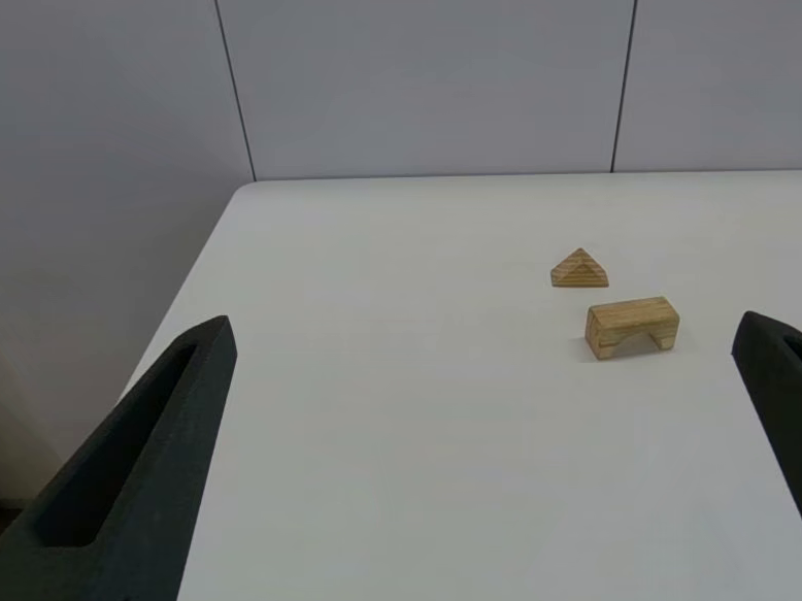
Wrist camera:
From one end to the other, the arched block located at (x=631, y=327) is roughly 6.8 cm.
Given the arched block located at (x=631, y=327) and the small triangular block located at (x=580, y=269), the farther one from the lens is the small triangular block.
